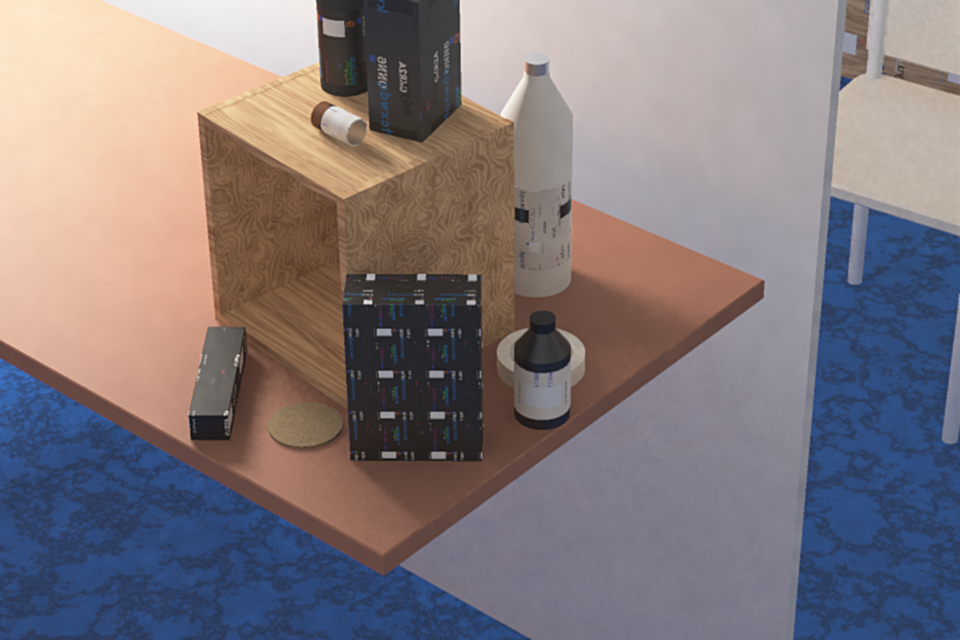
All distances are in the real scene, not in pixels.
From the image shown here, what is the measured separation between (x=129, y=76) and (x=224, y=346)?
0.782 metres

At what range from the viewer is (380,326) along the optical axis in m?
2.548

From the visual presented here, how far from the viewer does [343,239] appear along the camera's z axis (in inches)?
102.17

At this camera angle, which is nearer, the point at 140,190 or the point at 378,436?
the point at 378,436

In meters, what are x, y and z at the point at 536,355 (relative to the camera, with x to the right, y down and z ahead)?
(0.064, 0.040, 2.645)

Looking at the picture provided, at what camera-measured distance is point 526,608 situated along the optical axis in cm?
377.0

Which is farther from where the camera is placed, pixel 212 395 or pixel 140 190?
pixel 140 190

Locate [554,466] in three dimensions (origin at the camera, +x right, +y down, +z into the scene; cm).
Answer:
(11.3, 22.3, 356.5)

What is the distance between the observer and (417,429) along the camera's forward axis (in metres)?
2.624

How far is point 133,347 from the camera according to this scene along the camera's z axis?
2844 mm

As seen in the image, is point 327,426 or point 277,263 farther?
point 277,263

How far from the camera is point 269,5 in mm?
3538

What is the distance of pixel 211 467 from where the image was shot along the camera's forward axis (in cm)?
266.4

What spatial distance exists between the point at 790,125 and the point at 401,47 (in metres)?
0.594

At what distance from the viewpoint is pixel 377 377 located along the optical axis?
258.6 cm

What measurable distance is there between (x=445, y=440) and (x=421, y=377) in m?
0.090

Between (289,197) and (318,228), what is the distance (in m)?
0.075
